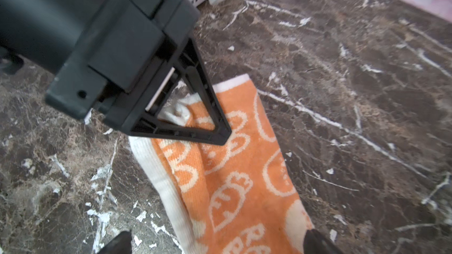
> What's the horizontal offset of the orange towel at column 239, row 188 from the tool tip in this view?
Should be 0.023 m right.
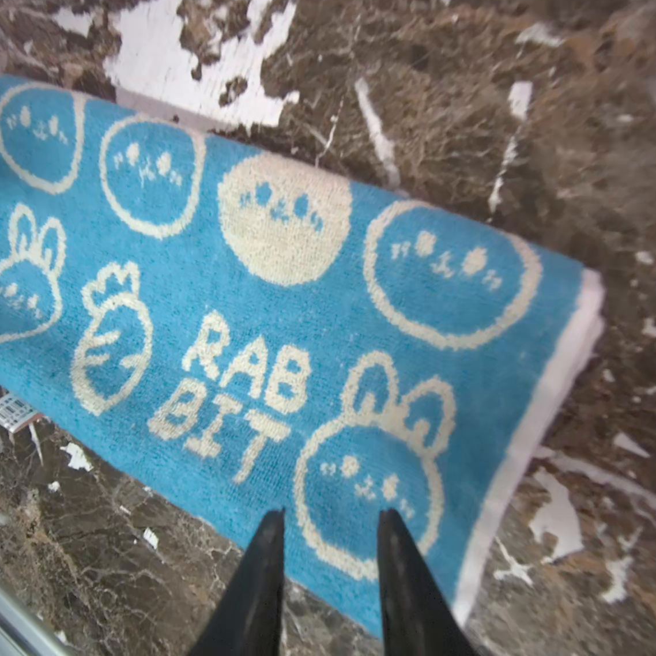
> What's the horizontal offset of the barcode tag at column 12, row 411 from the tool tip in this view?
Should be 0.156 m left.
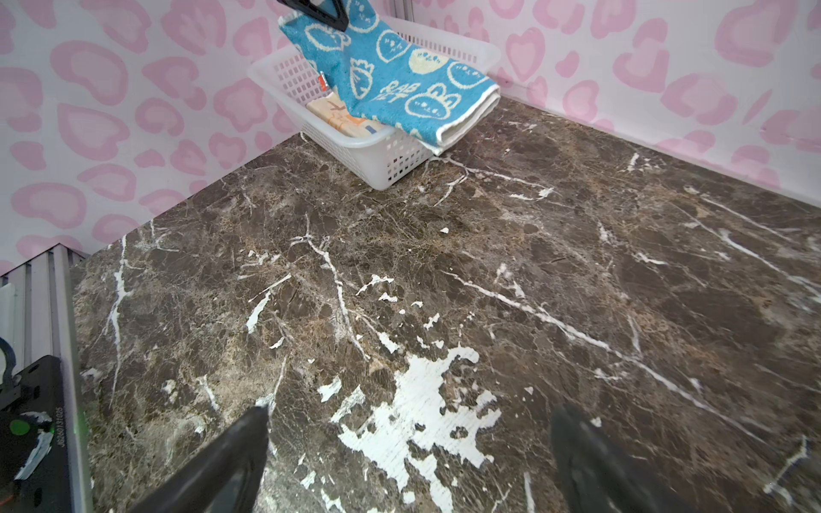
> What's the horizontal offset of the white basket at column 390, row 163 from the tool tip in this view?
Should be 0.019 m left.
